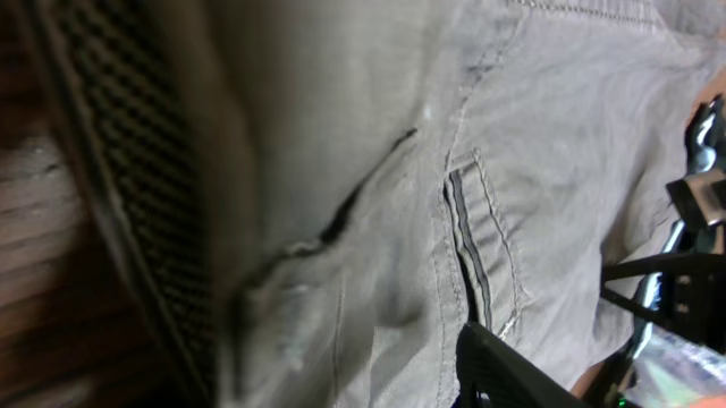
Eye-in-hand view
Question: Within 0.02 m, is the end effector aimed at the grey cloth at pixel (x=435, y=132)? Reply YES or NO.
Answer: NO.

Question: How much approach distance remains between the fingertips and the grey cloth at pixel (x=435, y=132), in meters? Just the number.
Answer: 0.054

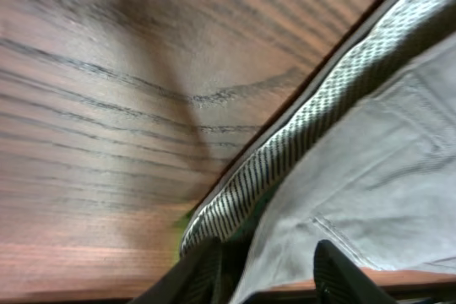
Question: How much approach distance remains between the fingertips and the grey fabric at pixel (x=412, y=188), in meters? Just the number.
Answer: 0.034

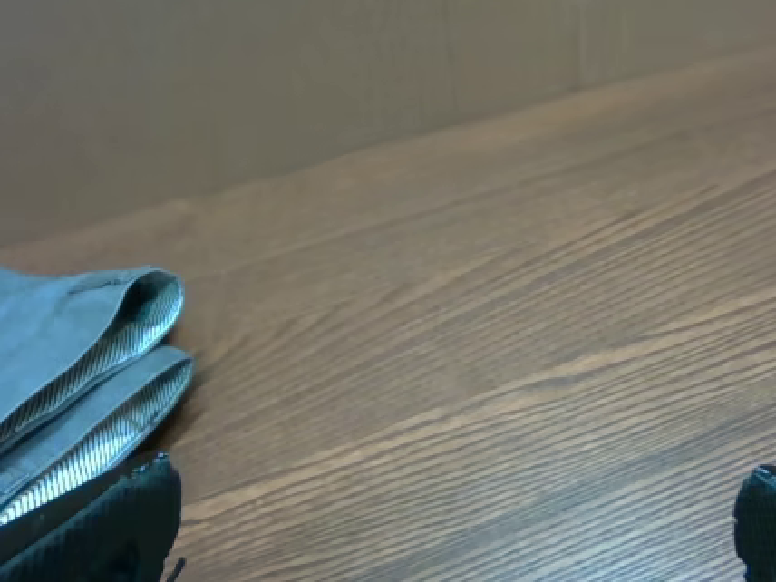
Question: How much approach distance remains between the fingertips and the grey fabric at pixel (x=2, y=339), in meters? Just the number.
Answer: 0.166

